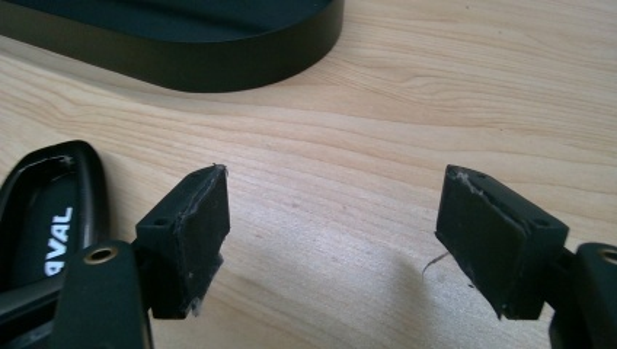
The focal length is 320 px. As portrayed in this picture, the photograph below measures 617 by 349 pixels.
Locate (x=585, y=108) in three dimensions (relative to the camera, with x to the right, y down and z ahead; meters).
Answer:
(0.144, -0.034, 0.163)

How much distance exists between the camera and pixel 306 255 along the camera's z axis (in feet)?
0.381

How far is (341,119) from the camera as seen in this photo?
15.7 centimetres

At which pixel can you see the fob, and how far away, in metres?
(50,211), 0.119 metres

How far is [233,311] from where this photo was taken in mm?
104

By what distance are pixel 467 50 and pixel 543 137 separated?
0.241 feet

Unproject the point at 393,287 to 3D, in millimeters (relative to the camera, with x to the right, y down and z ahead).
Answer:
(30, 39, 109)

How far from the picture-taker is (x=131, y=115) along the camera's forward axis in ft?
0.522

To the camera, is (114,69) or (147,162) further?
(114,69)

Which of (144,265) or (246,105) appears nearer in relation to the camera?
(144,265)

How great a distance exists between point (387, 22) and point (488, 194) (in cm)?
17.1

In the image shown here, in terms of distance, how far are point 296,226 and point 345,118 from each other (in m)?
0.064

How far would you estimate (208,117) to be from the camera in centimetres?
15.8

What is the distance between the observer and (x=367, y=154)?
144 mm

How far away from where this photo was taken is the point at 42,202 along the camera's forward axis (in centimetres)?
12.1

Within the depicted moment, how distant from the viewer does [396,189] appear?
13.3cm

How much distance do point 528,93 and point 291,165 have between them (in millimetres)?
136

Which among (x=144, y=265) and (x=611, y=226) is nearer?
(x=144, y=265)
